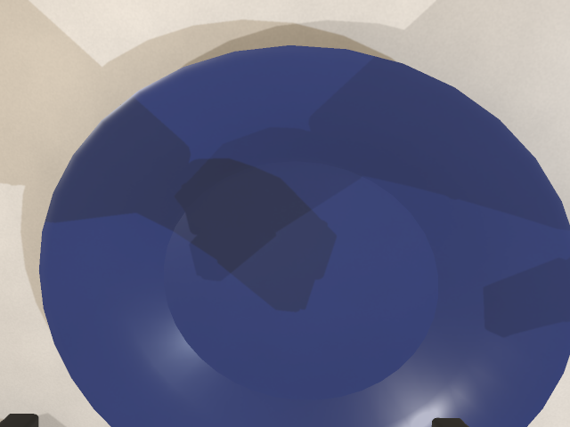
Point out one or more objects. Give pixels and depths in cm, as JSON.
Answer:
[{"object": "plate", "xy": [308, 252], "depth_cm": 17.1}]

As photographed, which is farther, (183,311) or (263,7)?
(183,311)

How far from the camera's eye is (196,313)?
0.603 ft

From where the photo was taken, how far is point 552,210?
0.143 m

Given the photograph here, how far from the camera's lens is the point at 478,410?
0.175 m

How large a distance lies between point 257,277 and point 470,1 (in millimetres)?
97

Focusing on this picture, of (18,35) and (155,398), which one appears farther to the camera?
(155,398)

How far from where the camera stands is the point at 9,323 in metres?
0.197

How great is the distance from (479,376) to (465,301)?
24mm

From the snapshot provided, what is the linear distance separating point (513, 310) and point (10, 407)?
184 millimetres

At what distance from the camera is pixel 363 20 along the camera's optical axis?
0.486ft

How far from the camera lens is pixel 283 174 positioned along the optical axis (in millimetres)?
162

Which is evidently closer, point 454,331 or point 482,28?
point 482,28

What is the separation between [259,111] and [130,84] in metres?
0.041

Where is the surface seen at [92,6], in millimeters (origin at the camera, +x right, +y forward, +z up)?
(-53, 152, 57)

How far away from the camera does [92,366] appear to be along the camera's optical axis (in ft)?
0.587

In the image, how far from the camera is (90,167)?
151 millimetres

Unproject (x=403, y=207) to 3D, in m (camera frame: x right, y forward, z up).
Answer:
(0.034, 0.163, 0.002)
